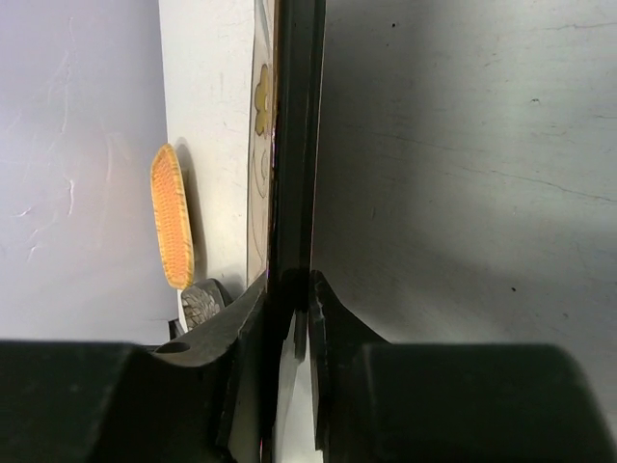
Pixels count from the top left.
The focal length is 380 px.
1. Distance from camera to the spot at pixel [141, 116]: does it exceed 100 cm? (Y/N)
N
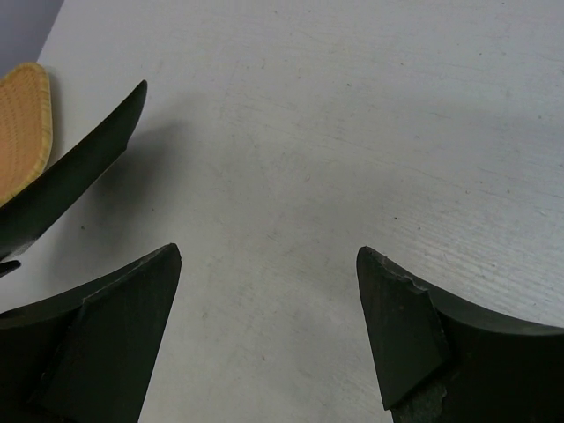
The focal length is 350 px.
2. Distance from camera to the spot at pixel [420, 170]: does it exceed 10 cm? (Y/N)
Y
